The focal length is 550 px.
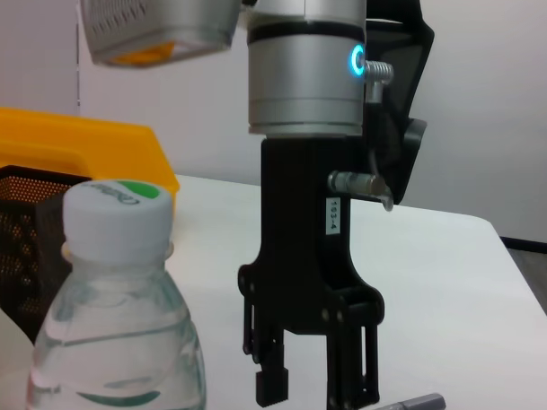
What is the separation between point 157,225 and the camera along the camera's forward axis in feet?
0.532

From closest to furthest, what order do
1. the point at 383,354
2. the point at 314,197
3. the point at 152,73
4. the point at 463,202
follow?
1. the point at 314,197
2. the point at 383,354
3. the point at 152,73
4. the point at 463,202

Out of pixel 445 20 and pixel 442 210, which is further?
pixel 442 210

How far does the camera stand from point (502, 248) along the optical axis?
673 millimetres

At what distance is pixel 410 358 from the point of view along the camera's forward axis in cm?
42.1

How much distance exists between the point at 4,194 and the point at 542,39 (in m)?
2.266

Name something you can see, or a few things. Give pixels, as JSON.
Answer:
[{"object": "black mesh pen holder", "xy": [14, 244]}]

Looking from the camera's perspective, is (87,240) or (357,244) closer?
(87,240)

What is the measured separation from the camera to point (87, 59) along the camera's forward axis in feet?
2.674

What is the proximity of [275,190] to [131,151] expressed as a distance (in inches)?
14.46

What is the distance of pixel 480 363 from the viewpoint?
1.390ft

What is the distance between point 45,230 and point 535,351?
0.388 m

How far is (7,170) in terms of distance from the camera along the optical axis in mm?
424

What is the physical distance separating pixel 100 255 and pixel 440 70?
2291 mm

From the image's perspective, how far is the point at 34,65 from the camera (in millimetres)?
722

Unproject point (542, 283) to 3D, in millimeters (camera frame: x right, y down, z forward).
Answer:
(1113, 329, 2300)

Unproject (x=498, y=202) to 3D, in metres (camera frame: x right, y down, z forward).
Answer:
(0.990, -0.012, 2.433)

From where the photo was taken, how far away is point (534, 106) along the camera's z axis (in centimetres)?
227.8
